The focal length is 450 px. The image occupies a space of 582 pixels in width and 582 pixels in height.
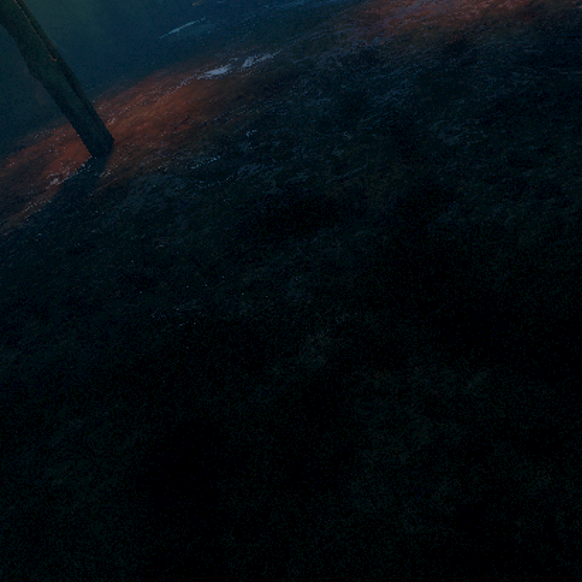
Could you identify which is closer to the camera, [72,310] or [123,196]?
[72,310]

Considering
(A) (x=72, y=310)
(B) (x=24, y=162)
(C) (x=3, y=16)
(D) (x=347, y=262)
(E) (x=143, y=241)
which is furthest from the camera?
(B) (x=24, y=162)

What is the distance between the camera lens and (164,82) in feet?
32.8

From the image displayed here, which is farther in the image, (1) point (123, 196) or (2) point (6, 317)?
(1) point (123, 196)

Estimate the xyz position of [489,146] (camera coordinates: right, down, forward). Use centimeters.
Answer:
(181, -132, 390)

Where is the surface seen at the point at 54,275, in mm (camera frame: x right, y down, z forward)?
(-2247, -166, 4648)

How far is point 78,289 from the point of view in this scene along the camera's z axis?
172 inches

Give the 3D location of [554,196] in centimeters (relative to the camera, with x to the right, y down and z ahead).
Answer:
(192, -70, 309)

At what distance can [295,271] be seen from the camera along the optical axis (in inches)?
140

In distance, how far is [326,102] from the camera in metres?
6.01

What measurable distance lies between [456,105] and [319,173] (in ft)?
5.45

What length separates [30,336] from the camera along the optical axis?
13.3 ft

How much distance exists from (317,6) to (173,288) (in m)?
9.47

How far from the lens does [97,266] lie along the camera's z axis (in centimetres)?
459

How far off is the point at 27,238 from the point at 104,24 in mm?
12999

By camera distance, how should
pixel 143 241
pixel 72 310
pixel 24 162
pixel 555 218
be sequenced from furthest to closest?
pixel 24 162 → pixel 143 241 → pixel 72 310 → pixel 555 218

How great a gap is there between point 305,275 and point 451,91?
306 centimetres

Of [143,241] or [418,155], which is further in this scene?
[143,241]

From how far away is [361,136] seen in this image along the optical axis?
16.3 ft

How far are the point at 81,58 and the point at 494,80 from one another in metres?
13.0

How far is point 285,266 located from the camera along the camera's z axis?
3.65 m

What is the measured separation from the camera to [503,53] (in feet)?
17.2

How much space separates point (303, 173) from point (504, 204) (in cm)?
221
